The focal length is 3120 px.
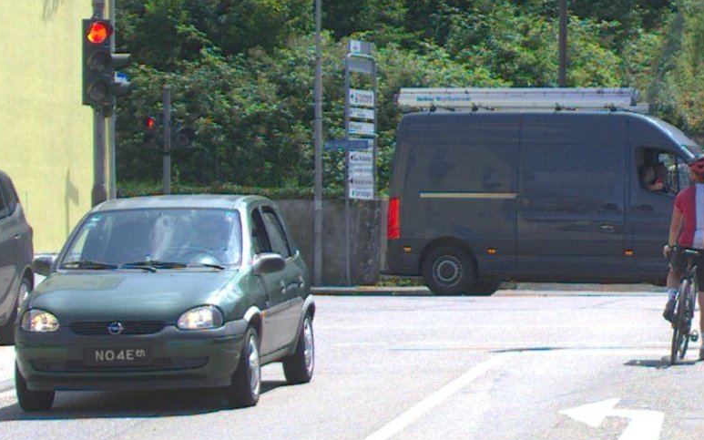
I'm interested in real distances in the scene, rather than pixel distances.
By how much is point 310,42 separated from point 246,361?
124 feet

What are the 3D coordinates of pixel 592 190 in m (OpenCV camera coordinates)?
(3.34, -0.40, 43.37)

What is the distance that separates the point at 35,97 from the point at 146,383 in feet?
48.0

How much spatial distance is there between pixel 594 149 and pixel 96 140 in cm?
904

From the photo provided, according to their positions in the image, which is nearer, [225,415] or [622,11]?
[225,415]

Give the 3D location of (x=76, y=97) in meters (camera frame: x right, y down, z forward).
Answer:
(-3.19, -1.40, 36.22)

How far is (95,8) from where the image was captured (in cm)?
3703

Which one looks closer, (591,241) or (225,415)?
(225,415)

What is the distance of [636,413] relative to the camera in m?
20.0

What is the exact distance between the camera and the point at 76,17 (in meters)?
36.2

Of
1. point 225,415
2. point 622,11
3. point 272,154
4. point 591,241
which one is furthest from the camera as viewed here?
point 622,11

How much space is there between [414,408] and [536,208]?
2305cm

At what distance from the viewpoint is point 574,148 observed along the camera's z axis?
1716 inches

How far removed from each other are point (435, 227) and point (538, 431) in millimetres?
25201

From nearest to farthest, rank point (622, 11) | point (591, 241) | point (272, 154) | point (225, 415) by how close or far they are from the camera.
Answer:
point (225, 415) → point (591, 241) → point (272, 154) → point (622, 11)

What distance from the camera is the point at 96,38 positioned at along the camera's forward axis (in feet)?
122

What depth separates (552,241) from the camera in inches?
1708

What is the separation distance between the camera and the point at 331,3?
58472 millimetres

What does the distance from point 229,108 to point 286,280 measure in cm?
3423

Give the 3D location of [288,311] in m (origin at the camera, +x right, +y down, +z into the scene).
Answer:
(-0.43, 0.60, 20.93)

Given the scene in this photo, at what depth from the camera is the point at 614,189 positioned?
43204mm

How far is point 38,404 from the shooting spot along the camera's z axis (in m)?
21.7
